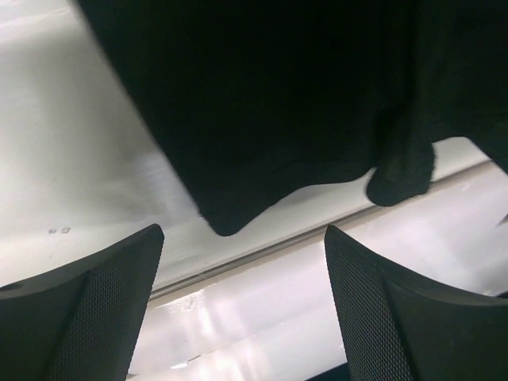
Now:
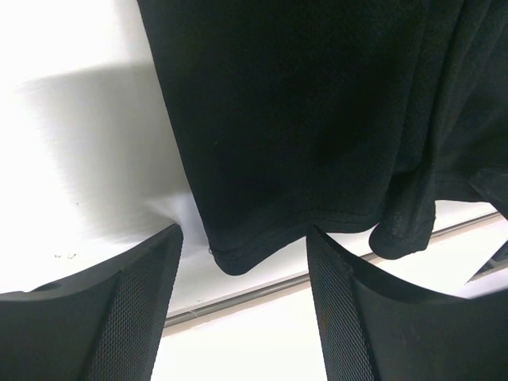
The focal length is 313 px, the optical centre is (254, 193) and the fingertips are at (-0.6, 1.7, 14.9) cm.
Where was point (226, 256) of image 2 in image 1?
[217, 218]
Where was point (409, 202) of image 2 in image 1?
[400, 142]
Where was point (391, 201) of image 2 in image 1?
[381, 144]
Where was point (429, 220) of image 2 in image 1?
[427, 160]
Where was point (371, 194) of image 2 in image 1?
[358, 138]
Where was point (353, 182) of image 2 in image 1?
[337, 127]
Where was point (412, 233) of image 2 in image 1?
[408, 176]
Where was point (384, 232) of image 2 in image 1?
[378, 179]
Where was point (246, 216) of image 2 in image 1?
[231, 175]
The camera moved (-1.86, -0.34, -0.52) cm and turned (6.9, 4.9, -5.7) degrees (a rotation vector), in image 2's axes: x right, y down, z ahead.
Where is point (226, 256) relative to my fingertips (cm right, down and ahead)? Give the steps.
Same point in image 1: (217, 218)
Lens distortion: small
Without the rotation = (217, 218) rotated by (-6.9, -4.9, 5.7) degrees = (184, 252)
Disparity in x = 184 - 226 = -42 px
Pixels from centre = 184 - 254 = -70 px
Depth = (focal length × move right - pixels from centre × move ahead) / disparity = (313 × (-1.86) - (-70) × (-0.52)) / (-42) = (-582.18 - 36.4) / (-42) = -618.58 / (-42) = 14.7 cm
Right of the camera = (x - centre x) × depth / focal length = (226 - 254) × 14.7 / 313 = -1.3 cm
Down from the camera = (y - centre y) × depth / focal length = (256 - 193) × 14.7 / 313 = 3.0 cm
Offset = (right, down, depth) - fingertips = (-1.3, 3.0, 14.7) - (-0.6, 1.7, 14.9) = (-0.7, 1.3, -0.2) cm
Between the fingers? yes
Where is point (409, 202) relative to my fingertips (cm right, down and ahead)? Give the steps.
Same point in image 1: (400, 142)
Lens distortion: small
Without the rotation = (400, 142) rotated by (-6.9, -4.9, 5.7) degrees = (370, 194)
Disparity in x = 370 - 409 = -39 px
Pixels from centre = 370 - 254 = 116 px
Depth = (focal length × move right - pixels from centre × move ahead) / disparity = (313 × (-1.86) - 116 × (-0.52)) / (-39) = (-582.18 - (-60.32)) / (-39) = -521.86 / (-39) = 13.4 cm
Right of the camera = (x - centre x) × depth / focal length = (409 - 254) × 13.4 / 313 = 6.6 cm
Down from the camera = (y - centre y) × depth / focal length = (202 - 193) × 13.4 / 313 = 0.4 cm
Offset = (right, down, depth) - fingertips = (6.6, 0.4, 13.4) - (-0.6, 1.7, 14.9) = (7.2, -1.3, -1.5) cm
Between the fingers? no
